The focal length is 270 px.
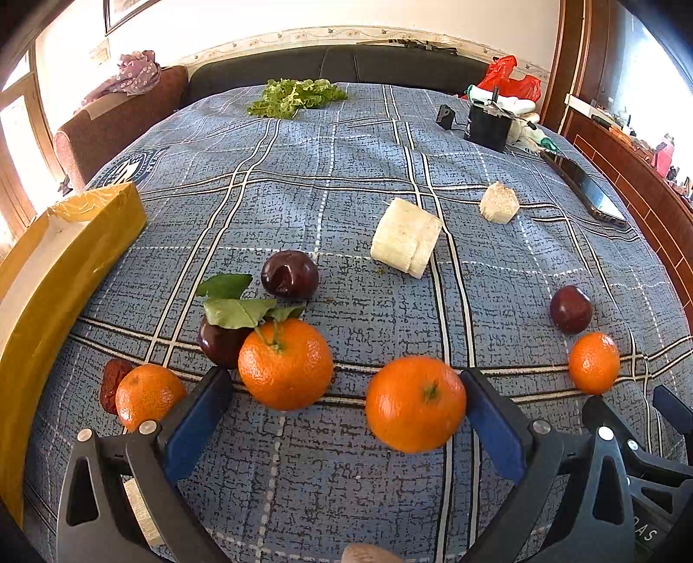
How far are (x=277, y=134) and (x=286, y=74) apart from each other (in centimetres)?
121.2

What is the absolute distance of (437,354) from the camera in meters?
0.116

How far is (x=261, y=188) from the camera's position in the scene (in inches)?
7.54

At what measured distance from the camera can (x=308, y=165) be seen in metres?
0.215

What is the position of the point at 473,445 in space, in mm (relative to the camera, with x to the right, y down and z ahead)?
(54, 66, 90)

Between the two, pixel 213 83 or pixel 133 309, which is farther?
pixel 213 83

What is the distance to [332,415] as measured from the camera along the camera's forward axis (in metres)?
0.101

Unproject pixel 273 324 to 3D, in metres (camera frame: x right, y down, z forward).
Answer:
(-0.025, 0.012, 0.091)

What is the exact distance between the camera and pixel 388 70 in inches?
37.68

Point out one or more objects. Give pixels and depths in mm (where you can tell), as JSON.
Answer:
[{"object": "red date", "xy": [114, 383]}, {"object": "leafy orange", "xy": [286, 364], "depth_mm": 86}, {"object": "blue checked cloth", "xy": [347, 182], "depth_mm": 197}, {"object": "yellow box", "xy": [48, 277]}, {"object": "small orange", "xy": [594, 363]}]

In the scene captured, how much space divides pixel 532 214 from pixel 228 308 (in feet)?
0.785

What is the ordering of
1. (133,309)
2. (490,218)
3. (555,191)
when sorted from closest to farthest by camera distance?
(133,309) < (490,218) < (555,191)

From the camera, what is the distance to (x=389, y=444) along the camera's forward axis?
0.263ft

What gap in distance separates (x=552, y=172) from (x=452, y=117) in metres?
0.151

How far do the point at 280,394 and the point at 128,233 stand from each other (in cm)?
18.3

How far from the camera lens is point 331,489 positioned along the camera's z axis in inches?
3.23

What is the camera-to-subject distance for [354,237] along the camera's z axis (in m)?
0.161

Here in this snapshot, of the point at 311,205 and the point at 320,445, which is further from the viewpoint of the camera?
the point at 311,205
